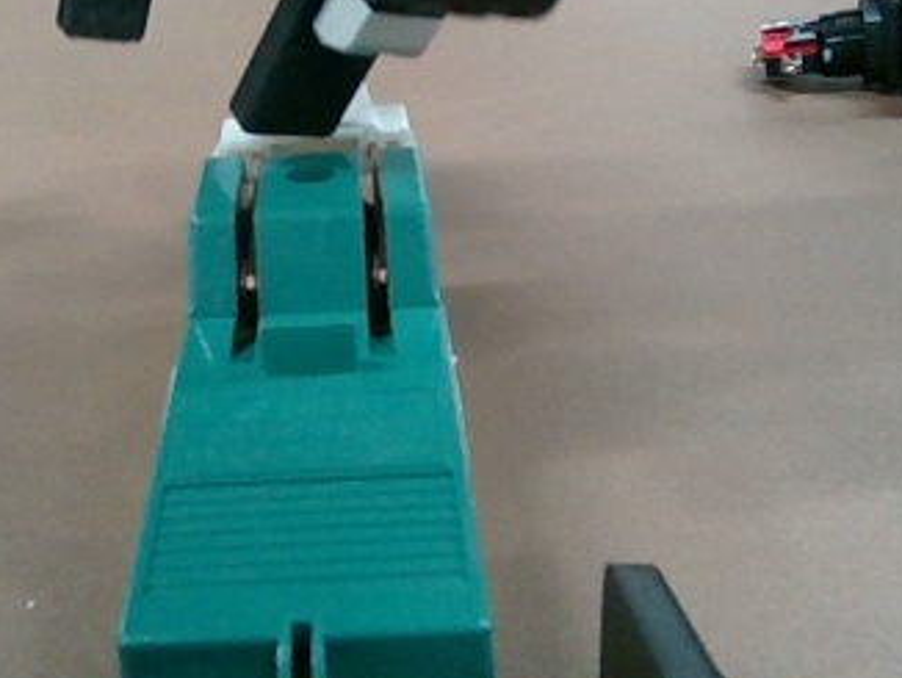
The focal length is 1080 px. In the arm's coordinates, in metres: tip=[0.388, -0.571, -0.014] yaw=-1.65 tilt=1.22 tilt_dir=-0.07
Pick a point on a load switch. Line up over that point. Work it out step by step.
Load switch: at (319, 516)
Spot straight below the gripper: (284, 627)
Offset right in the picture ≈ 0.007 m
Offset up in the picture ≈ -0.014 m, after correcting for the viewing angle (in raw pixels, the point is above the landing spot)
Picture right, in the arm's axes = (cos(yaw), sin(yaw)) = (cos(-1.65), sin(-1.65)) = (-0.079, -0.997)
Picture up, in the arm's axes = (-sin(yaw), cos(yaw)) = (0.997, -0.079)
Move = offset right · picture right + offset up · picture up = 0.007 · (-0.079, -0.997) + (-0.014) · (0.997, -0.079) = (-0.015, -0.006) m
Target = tip + move = (0.388, -0.571) + (-0.015, -0.006) = (0.373, -0.577) m
Distance to move = √((-0.015)² + (-0.006)²) = 0.016 m
Lined up before moving (within 0.02 m)? 0.016 < 0.02, so yes
